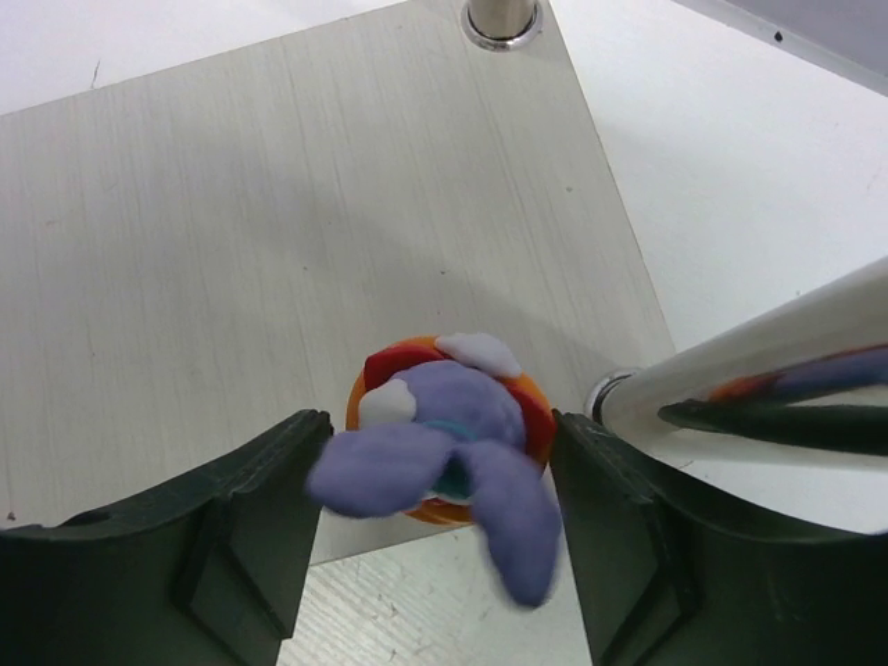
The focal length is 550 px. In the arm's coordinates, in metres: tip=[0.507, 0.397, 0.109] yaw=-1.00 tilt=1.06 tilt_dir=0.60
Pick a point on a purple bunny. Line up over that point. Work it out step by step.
Purple bunny: pixel (441, 429)
Going straight down, the gripper lands at: (430, 400)
Gap right in the picture ≈ 0.005 m
Gap up in the picture ≈ -0.009 m
Picture right, in the arm's axes = (cos(yaw), sin(yaw)) = (cos(-1.00), sin(-1.00)) = (0.540, -0.841)
Picture up, in the arm's axes = (-sin(yaw), cos(yaw)) = (0.841, 0.540)
Move = gap right × picture right + gap up × picture up = 0.005 × (0.540, -0.841) + (-0.009) × (0.841, 0.540) = (-0.005, -0.009) m
New position = tip + move = (0.507, 0.397) + (-0.005, -0.009) = (0.502, 0.388) m
Distance to move = √((-0.005)² + (-0.009)²) = 0.010 m
Already lined up (within 0.02 m)? 0.010 < 0.02, so yes
